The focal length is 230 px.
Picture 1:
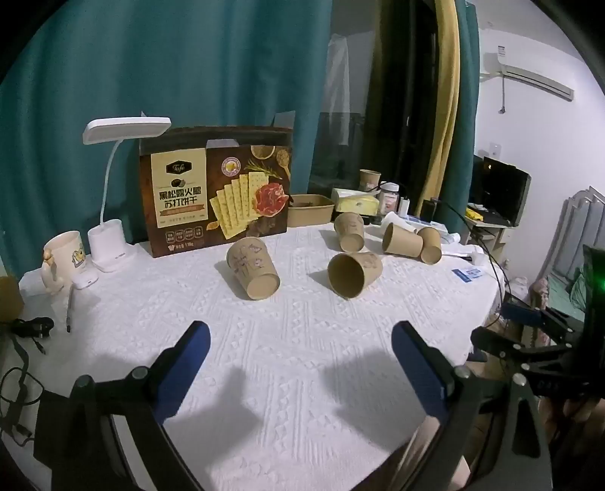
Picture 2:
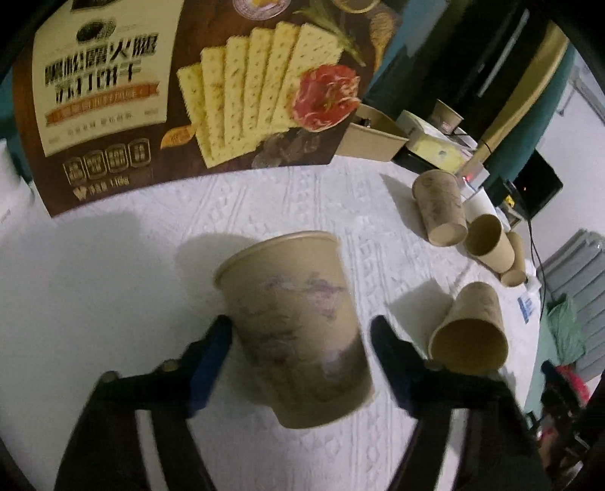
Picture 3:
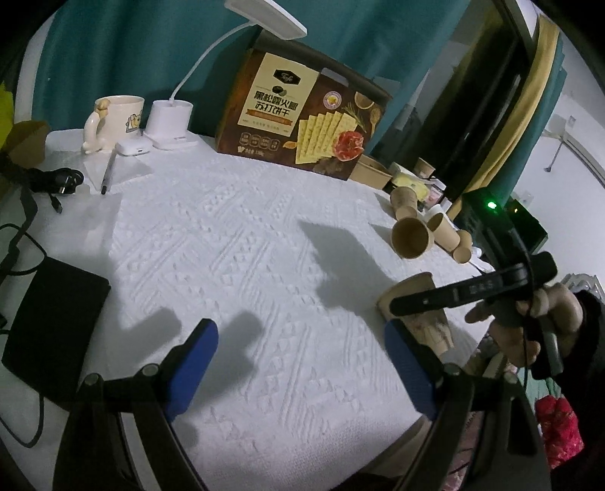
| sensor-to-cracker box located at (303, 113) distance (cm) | 39 |
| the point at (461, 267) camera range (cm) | 50 |
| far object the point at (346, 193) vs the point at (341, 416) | point at (346, 193) |
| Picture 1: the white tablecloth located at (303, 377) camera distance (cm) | 24 |
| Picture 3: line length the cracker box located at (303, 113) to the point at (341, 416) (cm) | 47 |
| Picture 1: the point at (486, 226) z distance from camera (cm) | 102 |
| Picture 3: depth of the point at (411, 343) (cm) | 9 |
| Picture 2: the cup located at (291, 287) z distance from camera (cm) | 9 |
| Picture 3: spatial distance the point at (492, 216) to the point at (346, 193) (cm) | 36 |
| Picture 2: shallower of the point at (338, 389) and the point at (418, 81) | point at (338, 389) |
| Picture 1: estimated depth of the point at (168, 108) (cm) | 38 |
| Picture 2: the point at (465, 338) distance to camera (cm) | 17 |
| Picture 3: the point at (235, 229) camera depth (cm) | 26 |
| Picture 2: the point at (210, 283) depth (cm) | 15 |
